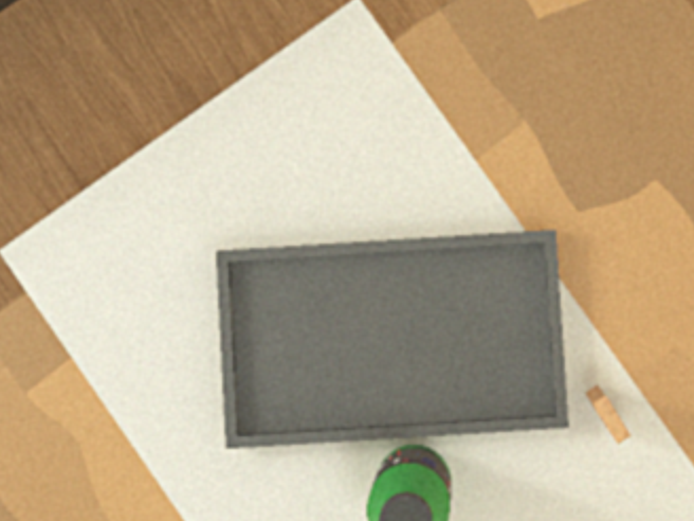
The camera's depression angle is 85°.
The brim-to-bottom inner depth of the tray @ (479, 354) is 1.2 centimetres.
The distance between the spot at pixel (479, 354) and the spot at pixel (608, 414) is 10.1 centimetres.
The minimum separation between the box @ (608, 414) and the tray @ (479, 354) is 1.2 centimetres.
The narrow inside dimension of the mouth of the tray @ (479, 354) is 11.0 centimetres.
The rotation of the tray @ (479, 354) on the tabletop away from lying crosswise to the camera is 3°.
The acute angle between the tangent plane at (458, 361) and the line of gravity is 90°.
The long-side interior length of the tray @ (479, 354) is 20.1 centimetres.
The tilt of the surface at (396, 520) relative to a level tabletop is 0°.
